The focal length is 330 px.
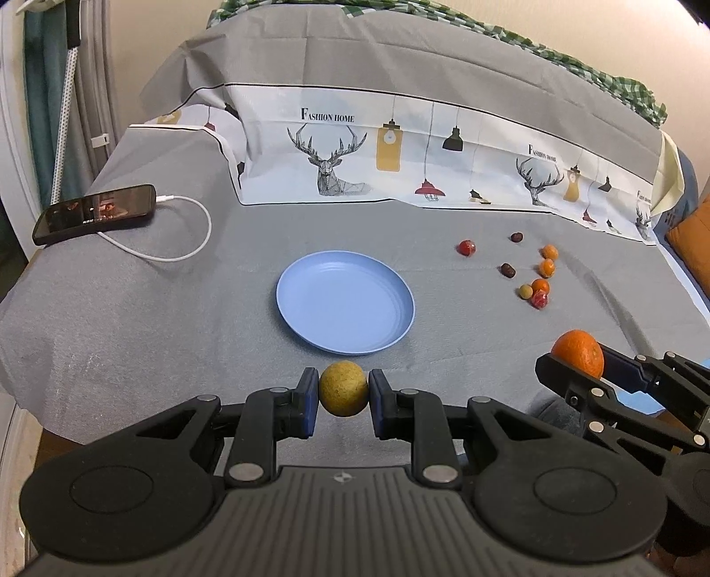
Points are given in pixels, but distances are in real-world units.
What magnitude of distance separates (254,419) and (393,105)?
0.789 meters

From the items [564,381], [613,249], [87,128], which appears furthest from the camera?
[613,249]

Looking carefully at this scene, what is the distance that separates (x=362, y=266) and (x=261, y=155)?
0.370 m

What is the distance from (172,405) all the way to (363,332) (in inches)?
10.57

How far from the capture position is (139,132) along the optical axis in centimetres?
45.7

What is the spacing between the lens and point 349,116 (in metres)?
0.698

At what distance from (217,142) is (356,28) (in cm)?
42.9

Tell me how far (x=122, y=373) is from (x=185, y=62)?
2.401 ft

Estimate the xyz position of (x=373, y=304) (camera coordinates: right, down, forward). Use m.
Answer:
(0.041, 0.013, 0.492)

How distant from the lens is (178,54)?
1.811ft

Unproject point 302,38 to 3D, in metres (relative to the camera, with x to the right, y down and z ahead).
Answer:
(-0.098, -0.588, 0.579)

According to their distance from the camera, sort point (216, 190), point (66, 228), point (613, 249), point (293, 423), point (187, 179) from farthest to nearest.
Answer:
point (613, 249)
point (216, 190)
point (187, 179)
point (66, 228)
point (293, 423)

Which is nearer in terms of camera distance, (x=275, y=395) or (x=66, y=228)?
(x=275, y=395)

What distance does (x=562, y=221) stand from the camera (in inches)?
31.05

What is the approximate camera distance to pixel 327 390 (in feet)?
0.433

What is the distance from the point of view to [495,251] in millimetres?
645

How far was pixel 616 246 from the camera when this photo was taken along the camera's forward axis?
773mm

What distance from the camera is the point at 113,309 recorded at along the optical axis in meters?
0.254

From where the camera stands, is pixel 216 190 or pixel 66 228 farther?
pixel 216 190

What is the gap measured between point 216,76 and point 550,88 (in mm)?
878

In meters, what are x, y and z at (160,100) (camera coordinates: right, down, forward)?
(-0.458, -0.485, 0.617)

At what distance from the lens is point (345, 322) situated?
1.518ft
